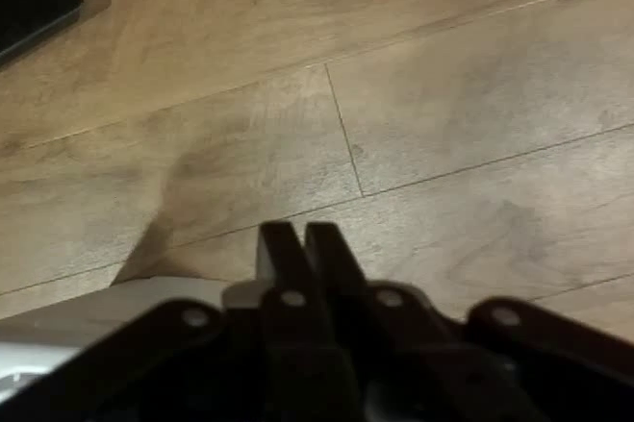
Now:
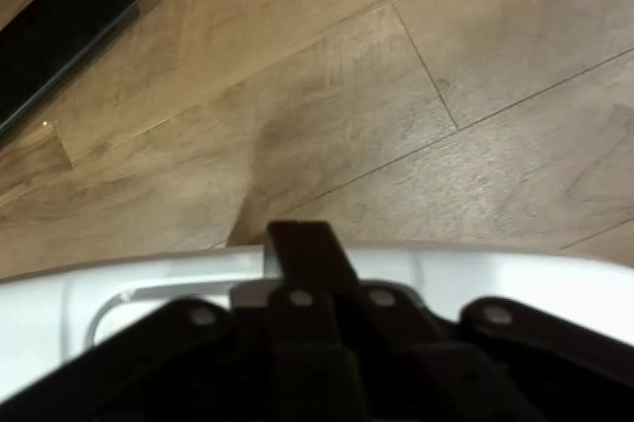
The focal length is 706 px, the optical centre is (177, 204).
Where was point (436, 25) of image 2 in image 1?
[361, 93]
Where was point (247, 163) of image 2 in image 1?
[159, 189]
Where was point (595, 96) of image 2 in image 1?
[488, 189]
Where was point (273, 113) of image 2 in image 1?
[193, 145]
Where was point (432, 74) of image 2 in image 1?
[349, 138]
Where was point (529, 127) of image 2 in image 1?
[426, 206]
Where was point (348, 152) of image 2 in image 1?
[258, 197]
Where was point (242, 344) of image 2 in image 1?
on the gripper
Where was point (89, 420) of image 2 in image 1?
on the gripper
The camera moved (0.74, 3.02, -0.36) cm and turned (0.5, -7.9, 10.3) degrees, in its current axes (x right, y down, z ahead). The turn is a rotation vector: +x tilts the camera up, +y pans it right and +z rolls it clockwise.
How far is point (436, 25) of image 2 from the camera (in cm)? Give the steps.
Same point in image 1: (361, 93)
Lens distortion: small
With the camera's turn undone = (361, 93) rotated by (-0.5, 7.9, -10.3) degrees = (445, 53)
Disparity in y = 53 − 25 = 28 px
Pixels from centre = 53 − 204 = -151 px
Depth = (focal length × move down − pixels from centre × move ahead) / disparity = (706 × 3.02 − (-151) × (-0.36)) / 28 = (2132.12 − 54.36) / 28 = 2077.76 / 28 = 74.2 cm
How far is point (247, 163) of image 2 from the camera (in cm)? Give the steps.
Same point in image 1: (159, 189)
Lens distortion: small
With the camera's turn undone = (159, 189) rotated by (-0.5, 7.9, -10.3) degrees = (254, 190)
Disparity in y = 190 − 163 = 27 px
Pixels from centre = 190 − 204 = -14 px
Depth = (focal length × move down − pixels from centre × move ahead) / disparity = (706 × 3.02 − (-14) × (-0.36)) / 27 = (2132.12 − 5.04) / 27 = 2127.08 / 27 = 78.8 cm
